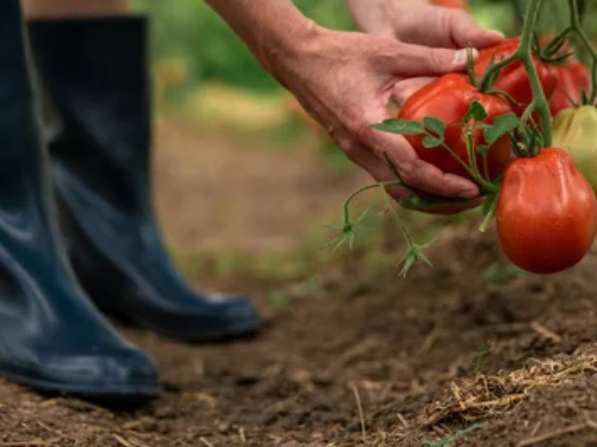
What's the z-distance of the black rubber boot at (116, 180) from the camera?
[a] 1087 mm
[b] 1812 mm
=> [b]
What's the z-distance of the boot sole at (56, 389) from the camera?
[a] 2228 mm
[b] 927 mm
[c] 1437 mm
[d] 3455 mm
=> [c]
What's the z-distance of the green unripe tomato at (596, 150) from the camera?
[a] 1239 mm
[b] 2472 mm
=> [a]
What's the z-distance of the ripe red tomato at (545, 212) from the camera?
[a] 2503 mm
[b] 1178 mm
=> [b]
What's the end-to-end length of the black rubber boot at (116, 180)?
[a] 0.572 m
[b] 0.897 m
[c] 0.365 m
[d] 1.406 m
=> [c]
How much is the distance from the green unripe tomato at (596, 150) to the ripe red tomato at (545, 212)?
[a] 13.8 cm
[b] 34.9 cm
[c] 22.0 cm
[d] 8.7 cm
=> [d]
